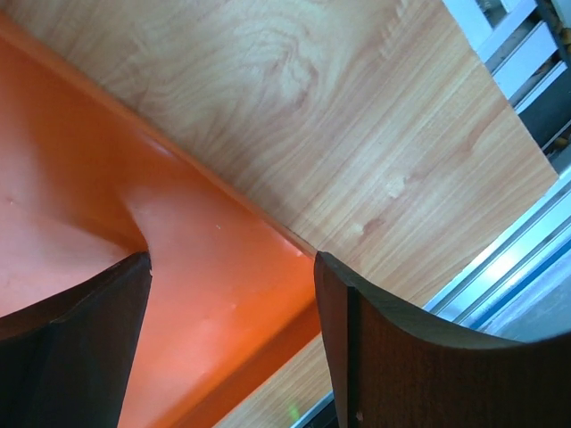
[request] Point (335, 56) from point (298, 228), distance?
a: 15mm
b: 72mm
c: 158mm
d: 33mm
[reply] b
[request] Find the distance between point (354, 406) and the camera.
a: 97mm
b: 181mm
[reply] a
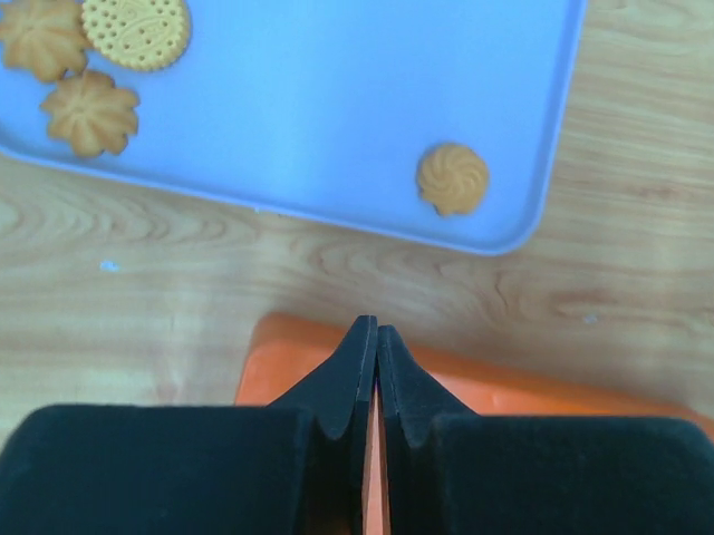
[request] Point (132, 366) from point (128, 246), distance?
a: 145mm
b: 44mm
c: 97mm
d: 65mm
[reply] d
[request] Find the distance between point (499, 135) and the camera.
a: 788mm
b: 476mm
c: 1306mm
d: 287mm
[reply] d
